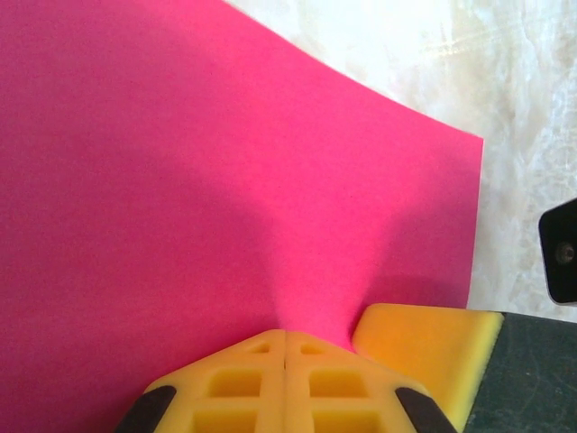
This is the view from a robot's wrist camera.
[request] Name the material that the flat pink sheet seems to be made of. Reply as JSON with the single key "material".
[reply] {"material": "paper"}
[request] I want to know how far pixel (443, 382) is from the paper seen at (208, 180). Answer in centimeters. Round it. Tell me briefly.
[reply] My estimate is 7 centimetres.
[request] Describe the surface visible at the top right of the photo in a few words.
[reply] pale, marble-patterned surface
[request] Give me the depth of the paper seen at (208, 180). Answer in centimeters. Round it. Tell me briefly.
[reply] Depth: 8 centimetres.
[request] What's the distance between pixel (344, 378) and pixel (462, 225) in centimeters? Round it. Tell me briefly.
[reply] ~12 centimetres
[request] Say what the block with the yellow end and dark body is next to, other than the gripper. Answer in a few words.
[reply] a pink sheet
